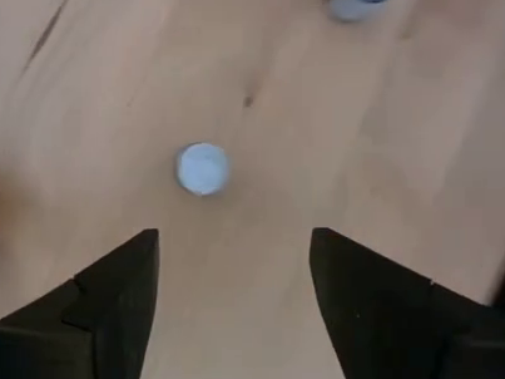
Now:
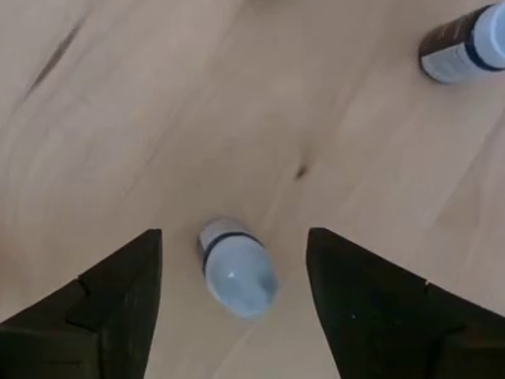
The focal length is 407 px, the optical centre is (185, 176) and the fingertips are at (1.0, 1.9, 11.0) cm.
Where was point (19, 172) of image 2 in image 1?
[27, 124]
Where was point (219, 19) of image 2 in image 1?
out of view
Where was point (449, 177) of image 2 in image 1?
[360, 97]
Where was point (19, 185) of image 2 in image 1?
[29, 134]
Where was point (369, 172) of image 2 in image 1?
[300, 98]
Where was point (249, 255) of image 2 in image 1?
[217, 166]
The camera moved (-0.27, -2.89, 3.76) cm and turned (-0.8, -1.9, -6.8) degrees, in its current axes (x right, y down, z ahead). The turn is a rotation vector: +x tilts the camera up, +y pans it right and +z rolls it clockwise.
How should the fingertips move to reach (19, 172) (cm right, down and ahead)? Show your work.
In image 1: (27, 124)
Lens distortion: small
With the camera's turn undone = (27, 124) rotated by (0.8, 1.9, 6.8) degrees = (49, 101)
Shift in y = 101 − 172 = -71 px
Pixels from centre = 101 − 176 = -75 px
Depth = (focal length × move down − pixels from centre × move ahead) / shift = (407 × (-2.89) − (-75) × 3.76) / (-71) = (-1176.23 − (-282)) / (-71) = -894.23 / (-71) = 12.6 cm
Right of the camera = (x − centre x) × depth / focal length = (19 − 185) × 12.6 / 407 = -5.1 cm
Down from the camera = (y − centre y) × depth / focal length = (172 − 176) × 12.6 / 407 = -0.1 cm
Offset = (right, down, depth) − fingertips = (-5.1, -0.1, 12.6) − (1.0, 1.9, 11.0) = (-6.1, -2.0, 1.6) cm
Between the fingers? no
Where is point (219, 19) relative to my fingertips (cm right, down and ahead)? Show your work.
In image 1: out of view, so can't triangulate
Estimated depth ≈ 12.9 cm
Right of the camera = (x − centre x) × depth / focal length = (219 − 185) × 12.9 / 407 = 1.1 cm
Down from the camera = (y − centre y) × depth / focal length = (19 − 176) × 12.9 / 407 = -5.0 cm
Offset = (right, down, depth) − fingertips = (1.1, -5.0, 12.9) − (1.0, 1.9, 11.0) = (0.1, -6.9, 1.9) cm
Between the fingers? no
